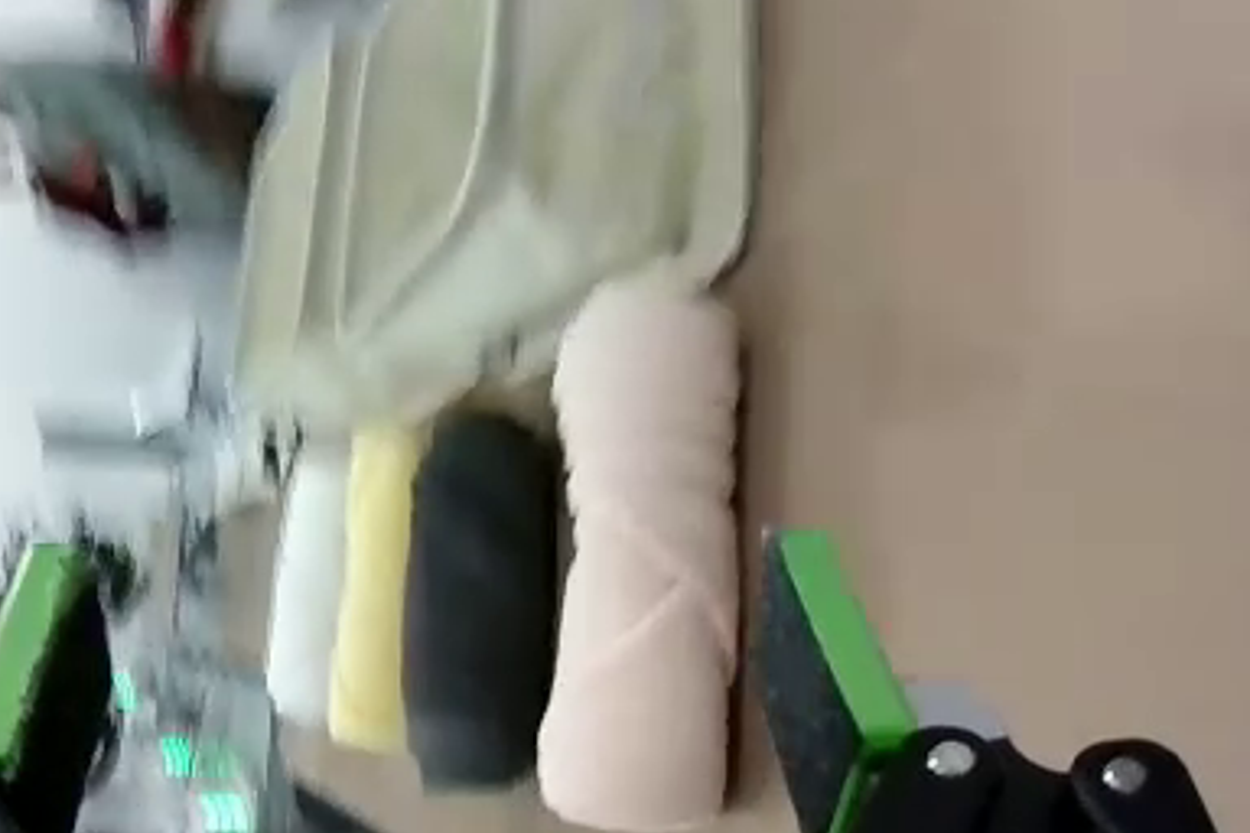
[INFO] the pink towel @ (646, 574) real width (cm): 6.7
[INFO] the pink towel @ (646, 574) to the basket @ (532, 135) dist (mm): 182
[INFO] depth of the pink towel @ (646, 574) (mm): 440
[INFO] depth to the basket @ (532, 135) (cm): 48.1
